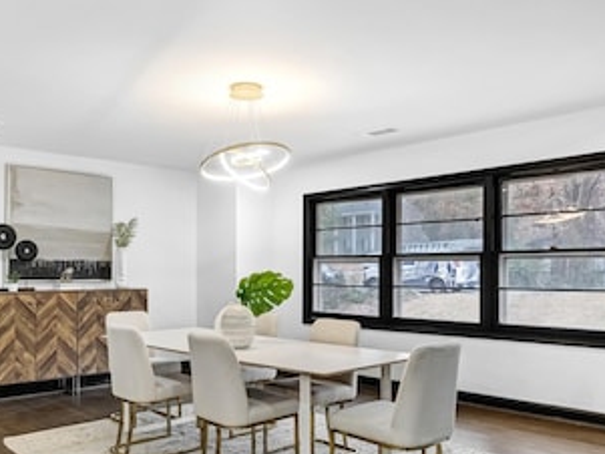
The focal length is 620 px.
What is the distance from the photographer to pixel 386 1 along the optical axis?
2887mm

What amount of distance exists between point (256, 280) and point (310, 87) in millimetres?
1314

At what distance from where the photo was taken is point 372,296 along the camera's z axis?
649 cm

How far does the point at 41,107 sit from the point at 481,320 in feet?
13.4

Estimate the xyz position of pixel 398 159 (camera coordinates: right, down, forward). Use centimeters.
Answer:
(92, -65, 621)

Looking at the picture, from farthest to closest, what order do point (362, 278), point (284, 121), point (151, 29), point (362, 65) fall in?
point (362, 278) > point (284, 121) > point (362, 65) > point (151, 29)

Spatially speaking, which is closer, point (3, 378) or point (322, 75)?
point (322, 75)

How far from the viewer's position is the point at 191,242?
7.46m

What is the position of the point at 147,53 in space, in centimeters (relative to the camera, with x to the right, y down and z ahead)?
(-86, -96, 340)

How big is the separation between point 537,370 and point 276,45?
3511 millimetres

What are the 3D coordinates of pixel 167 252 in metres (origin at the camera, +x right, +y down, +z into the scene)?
(-1.61, 0.30, 7.22)

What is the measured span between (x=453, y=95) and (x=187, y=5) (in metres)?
2.28

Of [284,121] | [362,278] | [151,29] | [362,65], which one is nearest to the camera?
[151,29]

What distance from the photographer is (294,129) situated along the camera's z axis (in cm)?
535

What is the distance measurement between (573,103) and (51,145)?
4558 mm

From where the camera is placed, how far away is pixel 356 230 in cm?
667

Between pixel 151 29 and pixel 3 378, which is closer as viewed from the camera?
pixel 151 29

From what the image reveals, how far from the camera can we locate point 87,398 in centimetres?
561

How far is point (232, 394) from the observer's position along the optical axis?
10.4 feet

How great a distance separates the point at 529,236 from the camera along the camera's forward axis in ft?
17.8

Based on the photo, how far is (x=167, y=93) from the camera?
13.6 ft

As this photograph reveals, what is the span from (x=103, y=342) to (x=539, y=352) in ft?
13.1

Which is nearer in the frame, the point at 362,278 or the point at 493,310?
the point at 493,310
